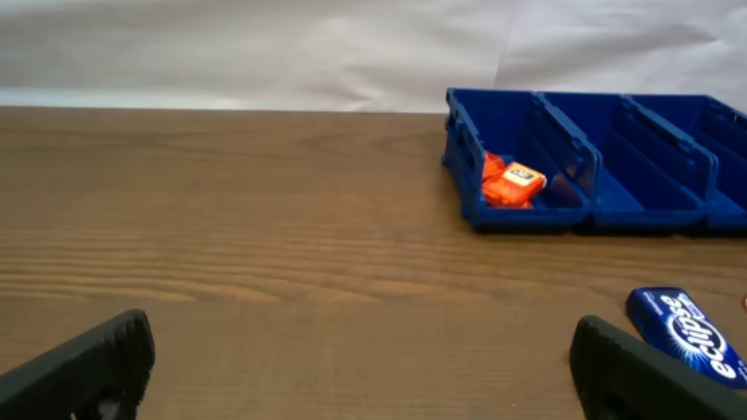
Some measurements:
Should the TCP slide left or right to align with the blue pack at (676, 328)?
Right
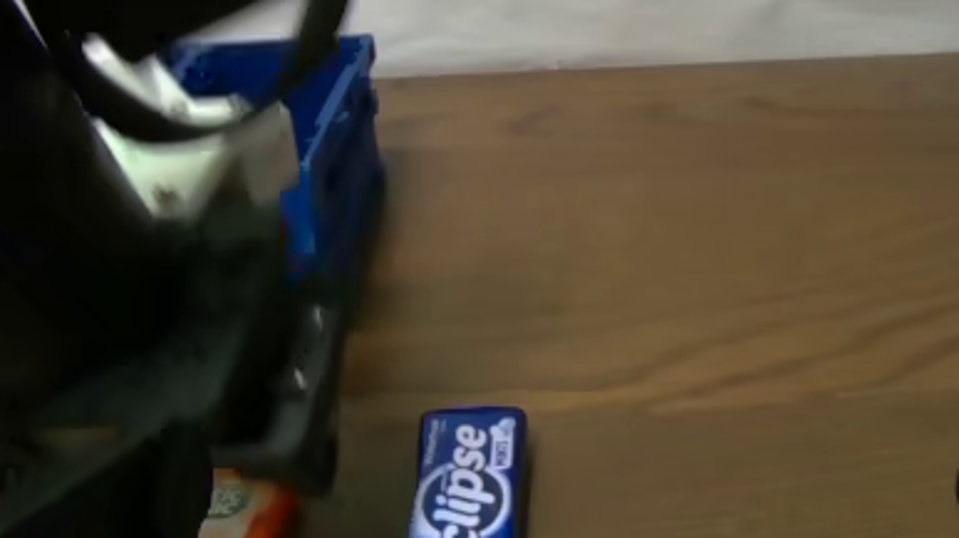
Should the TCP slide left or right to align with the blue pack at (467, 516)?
Left
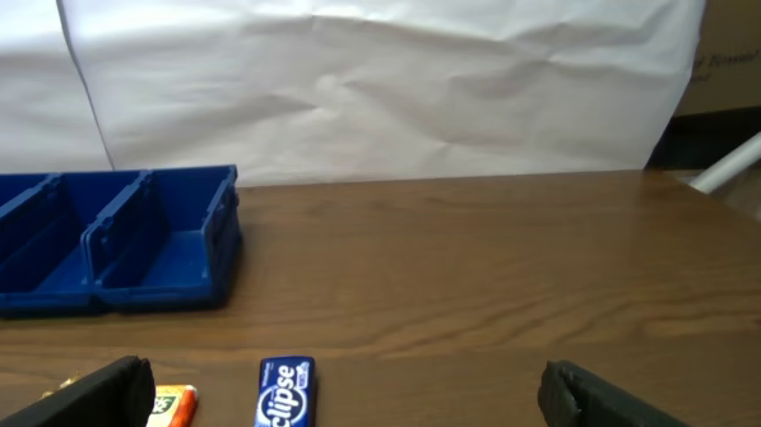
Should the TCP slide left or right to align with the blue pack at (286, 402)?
Left
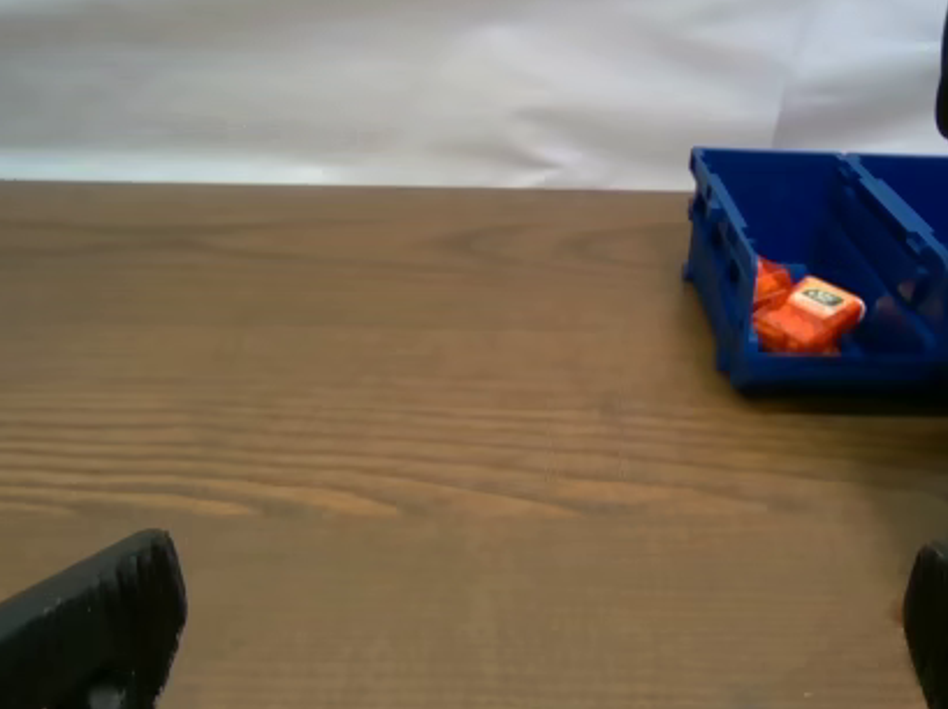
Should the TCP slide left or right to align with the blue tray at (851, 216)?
Right
